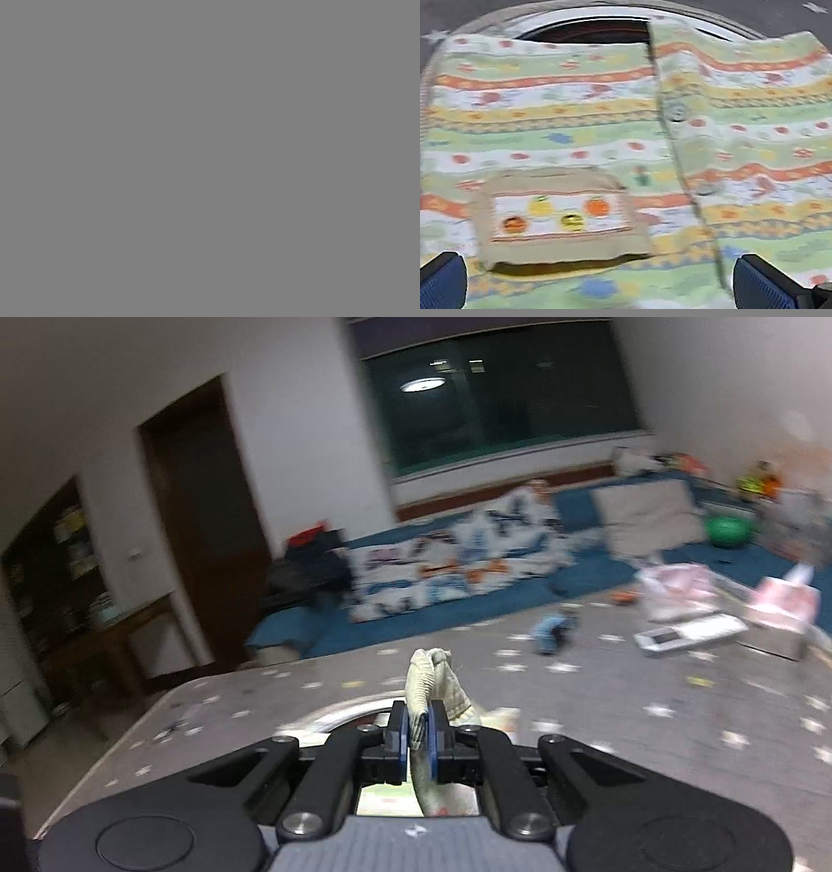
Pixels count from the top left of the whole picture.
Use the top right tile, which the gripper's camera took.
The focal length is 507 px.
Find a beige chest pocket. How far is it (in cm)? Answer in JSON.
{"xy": [560, 220], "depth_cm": 24.5}
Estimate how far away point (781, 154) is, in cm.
30.7
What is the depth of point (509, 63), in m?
0.363
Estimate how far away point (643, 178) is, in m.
0.281
